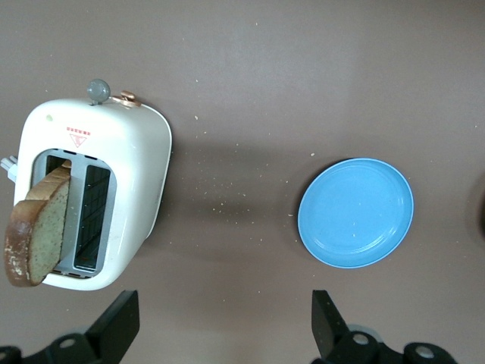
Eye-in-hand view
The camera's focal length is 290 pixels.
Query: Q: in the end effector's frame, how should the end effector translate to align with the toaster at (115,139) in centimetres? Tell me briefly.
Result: 12.5cm to the left and 9.7cm up, then it's aligned.
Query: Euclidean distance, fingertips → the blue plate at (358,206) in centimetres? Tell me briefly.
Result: Roughly 40.2cm.
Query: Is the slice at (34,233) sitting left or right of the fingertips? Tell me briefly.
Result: Confirmed: left.
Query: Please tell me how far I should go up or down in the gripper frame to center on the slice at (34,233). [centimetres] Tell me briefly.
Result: Target offset 1.0cm up.
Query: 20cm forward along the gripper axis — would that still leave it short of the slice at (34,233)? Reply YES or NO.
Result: NO.
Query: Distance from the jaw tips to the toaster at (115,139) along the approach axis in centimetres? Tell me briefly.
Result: 15.0cm or so.
